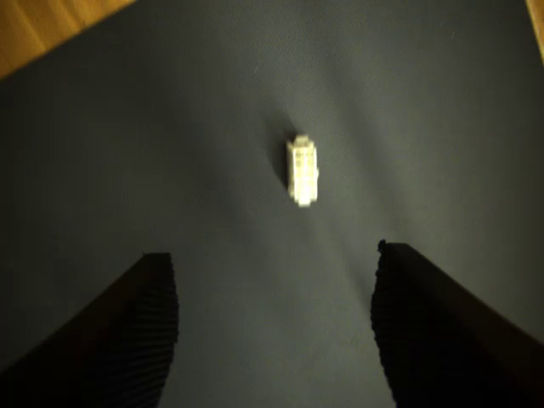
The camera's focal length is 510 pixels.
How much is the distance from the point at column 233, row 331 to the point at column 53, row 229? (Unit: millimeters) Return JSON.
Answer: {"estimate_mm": 103}
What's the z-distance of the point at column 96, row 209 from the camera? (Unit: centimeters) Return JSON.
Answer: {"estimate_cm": 24.0}
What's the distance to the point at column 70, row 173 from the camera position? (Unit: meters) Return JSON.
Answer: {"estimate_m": 0.234}
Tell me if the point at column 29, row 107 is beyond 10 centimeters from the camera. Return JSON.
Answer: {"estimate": true}
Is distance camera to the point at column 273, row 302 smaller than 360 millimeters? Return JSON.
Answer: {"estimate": true}
